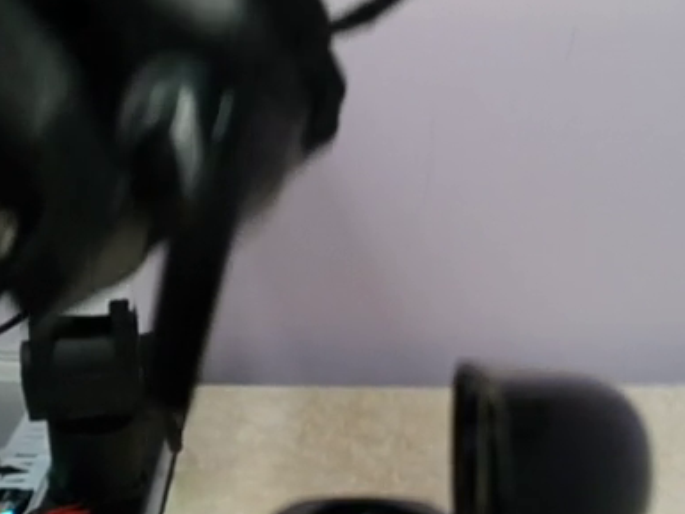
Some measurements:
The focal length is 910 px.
less depth (the spot at pixel (x=171, y=79) vs the spot at pixel (x=438, y=404)):
The spot at pixel (x=171, y=79).
depth of the spot at pixel (x=442, y=214):
789 mm.
camera range to the spot at pixel (x=136, y=146):
90 mm.
